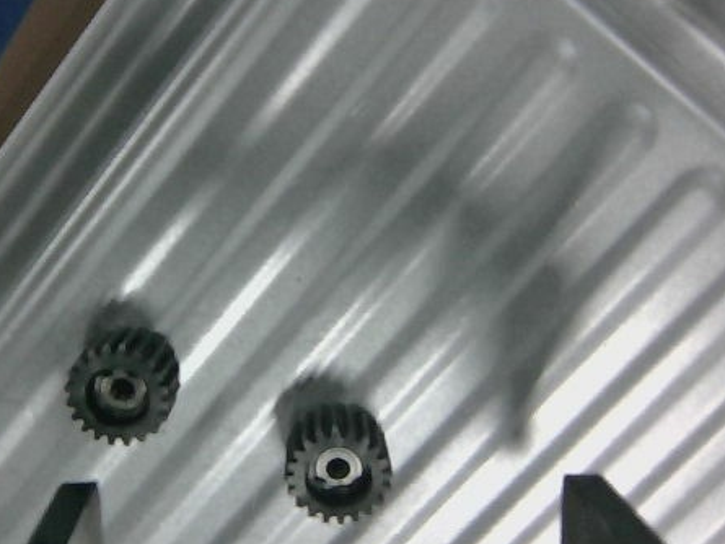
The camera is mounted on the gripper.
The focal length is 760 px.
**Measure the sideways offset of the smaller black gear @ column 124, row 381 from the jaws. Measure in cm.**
left by 4.2 cm

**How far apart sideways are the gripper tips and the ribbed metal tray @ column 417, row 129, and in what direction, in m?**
right by 0.017 m

